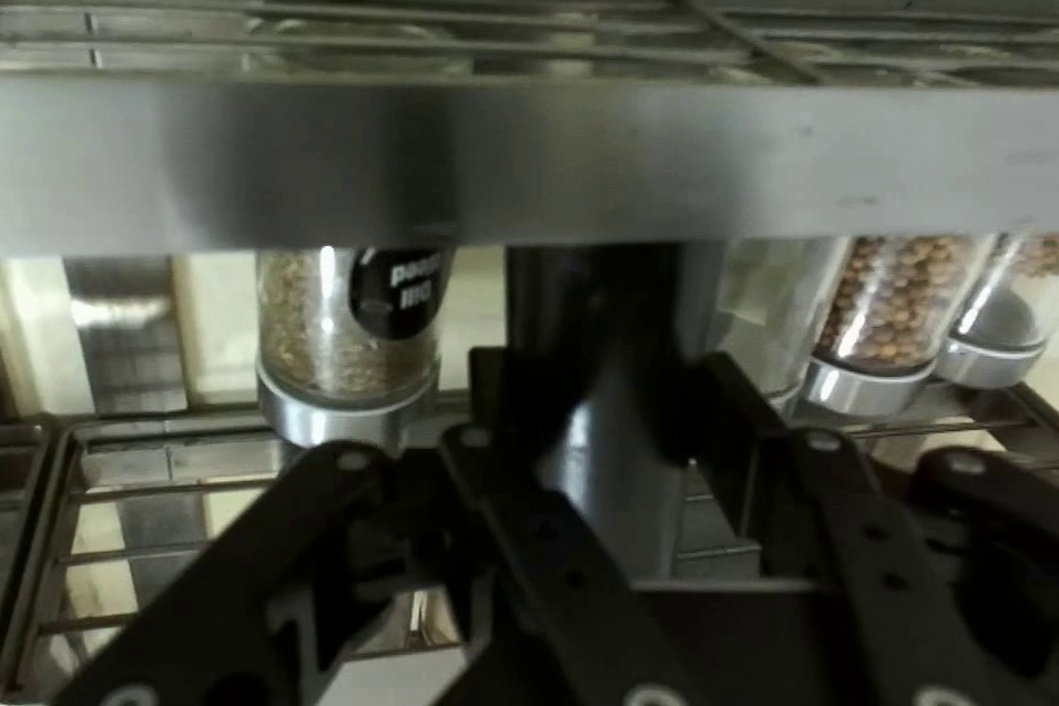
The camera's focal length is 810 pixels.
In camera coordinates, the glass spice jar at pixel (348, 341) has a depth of 169 mm.
